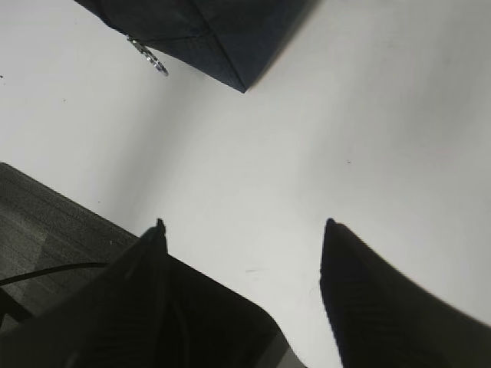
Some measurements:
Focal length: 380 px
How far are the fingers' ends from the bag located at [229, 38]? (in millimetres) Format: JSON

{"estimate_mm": 181}

